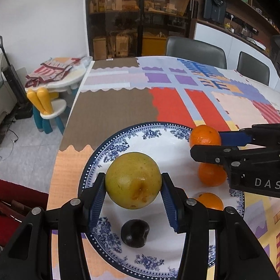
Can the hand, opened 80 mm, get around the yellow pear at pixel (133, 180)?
Yes

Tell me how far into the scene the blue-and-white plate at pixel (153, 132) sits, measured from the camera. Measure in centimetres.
About 20.8 cm.

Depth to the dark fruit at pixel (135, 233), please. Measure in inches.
I'd say 4.1 in.

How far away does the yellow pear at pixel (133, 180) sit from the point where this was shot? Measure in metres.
The yellow pear at pixel (133, 180) sits about 0.089 m away.

